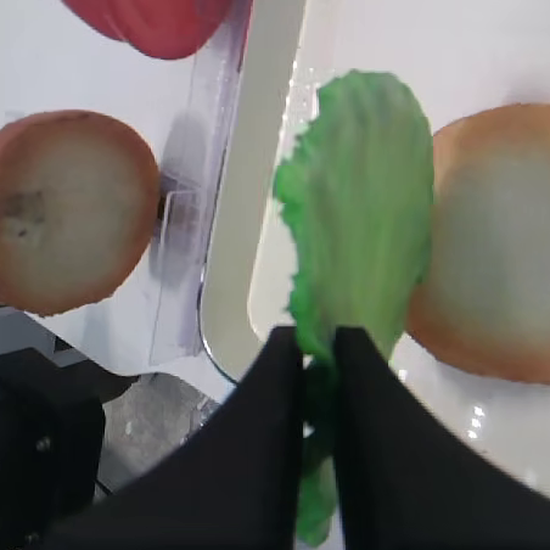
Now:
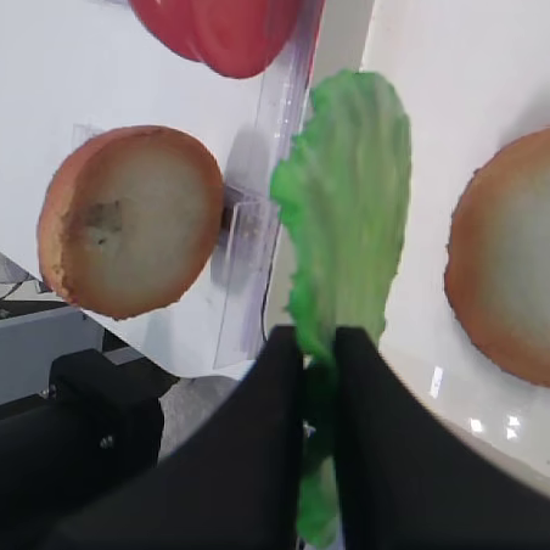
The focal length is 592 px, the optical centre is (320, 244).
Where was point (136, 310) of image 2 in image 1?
[64, 306]
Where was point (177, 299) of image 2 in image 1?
[109, 294]
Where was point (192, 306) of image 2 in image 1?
[130, 301]
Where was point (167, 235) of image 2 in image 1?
[97, 226]
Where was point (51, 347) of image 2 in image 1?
out of view
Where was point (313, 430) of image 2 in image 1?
moved
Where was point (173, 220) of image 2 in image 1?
[103, 211]
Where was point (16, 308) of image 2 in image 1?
out of view
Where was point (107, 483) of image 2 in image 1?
[44, 488]
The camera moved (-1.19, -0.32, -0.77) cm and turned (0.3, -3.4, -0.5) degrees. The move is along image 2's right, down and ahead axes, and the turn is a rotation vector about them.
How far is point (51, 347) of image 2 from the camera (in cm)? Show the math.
In image 1: out of view, so can't triangulate
Depth ~ 87.7 cm
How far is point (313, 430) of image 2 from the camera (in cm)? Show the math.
In image 1: it moved, so can't triangulate
Depth ~ 11.4 cm
